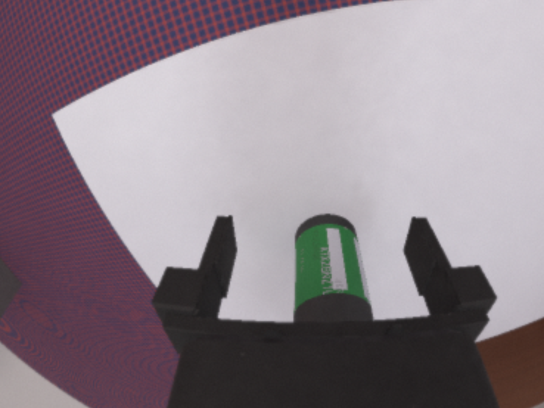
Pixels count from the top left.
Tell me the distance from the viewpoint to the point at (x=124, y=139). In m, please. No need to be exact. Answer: about 0.25 meters
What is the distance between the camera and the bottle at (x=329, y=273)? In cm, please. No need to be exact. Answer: about 22 centimeters
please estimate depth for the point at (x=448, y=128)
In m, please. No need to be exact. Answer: about 0.22 meters
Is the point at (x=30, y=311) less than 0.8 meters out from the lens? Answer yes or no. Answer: no
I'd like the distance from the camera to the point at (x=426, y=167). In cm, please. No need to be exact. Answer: about 24 centimeters
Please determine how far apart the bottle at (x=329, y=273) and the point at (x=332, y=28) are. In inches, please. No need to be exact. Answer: about 7 inches
